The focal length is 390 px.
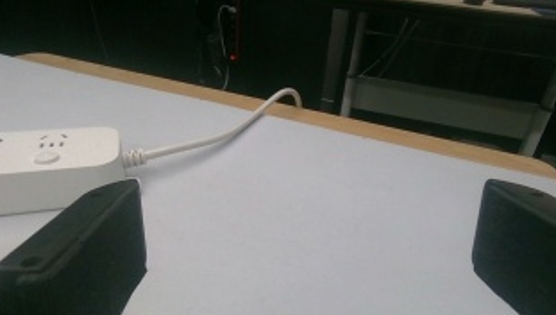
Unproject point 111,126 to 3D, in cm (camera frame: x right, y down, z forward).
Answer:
(-16.8, -3.1, 38.7)

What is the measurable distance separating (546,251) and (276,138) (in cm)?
32.6

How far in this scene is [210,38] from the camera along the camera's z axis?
201.4cm

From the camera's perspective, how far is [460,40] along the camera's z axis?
6.006ft

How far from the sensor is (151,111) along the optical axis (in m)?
0.43

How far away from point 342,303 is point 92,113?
1.093ft

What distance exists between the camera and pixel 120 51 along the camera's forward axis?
1686 mm

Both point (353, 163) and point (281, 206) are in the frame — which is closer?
point (281, 206)

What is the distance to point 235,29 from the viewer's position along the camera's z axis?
2.12m

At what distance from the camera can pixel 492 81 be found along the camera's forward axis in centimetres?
182.5

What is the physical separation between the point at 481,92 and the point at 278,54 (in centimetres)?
101.7

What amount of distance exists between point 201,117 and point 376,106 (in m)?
1.49

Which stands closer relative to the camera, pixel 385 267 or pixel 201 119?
pixel 385 267

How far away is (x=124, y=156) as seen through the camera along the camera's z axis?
0.29 metres

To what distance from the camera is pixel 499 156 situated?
0.45m

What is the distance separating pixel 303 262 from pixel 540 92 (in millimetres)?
1941

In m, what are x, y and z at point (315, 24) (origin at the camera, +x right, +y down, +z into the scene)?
(0.184, -0.659, 1.955)

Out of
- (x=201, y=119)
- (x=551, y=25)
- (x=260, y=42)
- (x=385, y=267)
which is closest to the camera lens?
(x=385, y=267)

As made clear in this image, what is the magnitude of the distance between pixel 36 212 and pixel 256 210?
0.490 feet

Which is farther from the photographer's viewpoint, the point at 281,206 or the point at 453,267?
the point at 281,206

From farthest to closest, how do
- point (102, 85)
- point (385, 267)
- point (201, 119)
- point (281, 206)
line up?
point (102, 85) > point (201, 119) > point (281, 206) > point (385, 267)

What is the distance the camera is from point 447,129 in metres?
1.91

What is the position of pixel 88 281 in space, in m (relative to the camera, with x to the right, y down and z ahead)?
(-0.033, 0.022, 0.066)
